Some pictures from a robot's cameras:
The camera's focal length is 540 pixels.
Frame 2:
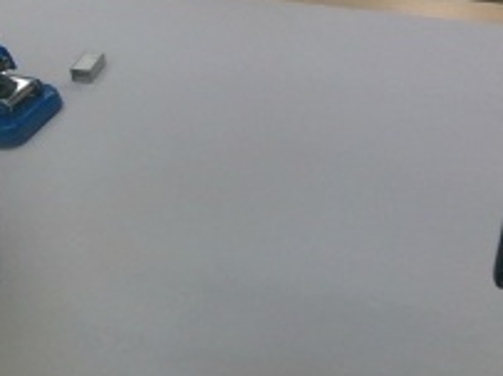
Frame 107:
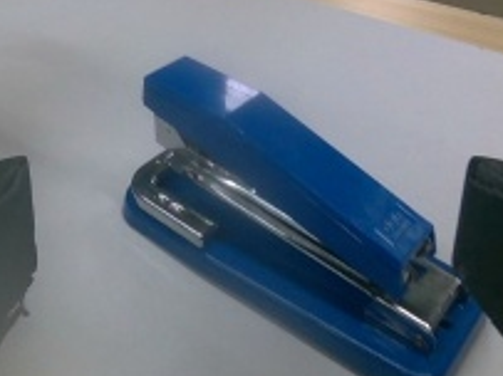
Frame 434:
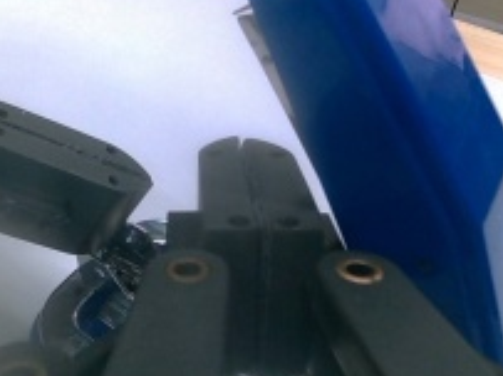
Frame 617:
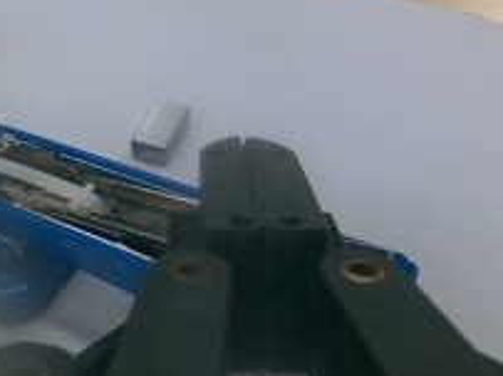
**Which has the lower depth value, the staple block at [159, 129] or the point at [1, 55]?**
staple block at [159, 129]

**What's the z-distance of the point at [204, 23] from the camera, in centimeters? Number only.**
24.4

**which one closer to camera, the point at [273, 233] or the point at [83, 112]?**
point at [273, 233]

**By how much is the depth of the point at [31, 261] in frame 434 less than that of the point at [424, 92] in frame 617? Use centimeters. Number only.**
5.6

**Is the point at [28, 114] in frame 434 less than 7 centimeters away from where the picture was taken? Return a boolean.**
False

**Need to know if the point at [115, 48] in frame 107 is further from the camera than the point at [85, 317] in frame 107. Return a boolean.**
True

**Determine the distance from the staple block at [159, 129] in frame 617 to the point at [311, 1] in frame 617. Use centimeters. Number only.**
12.5

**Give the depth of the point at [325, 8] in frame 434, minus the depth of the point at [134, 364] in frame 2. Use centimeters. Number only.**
-9.8

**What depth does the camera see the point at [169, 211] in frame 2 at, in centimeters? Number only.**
22.1

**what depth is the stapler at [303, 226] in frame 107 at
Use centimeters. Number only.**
17.6

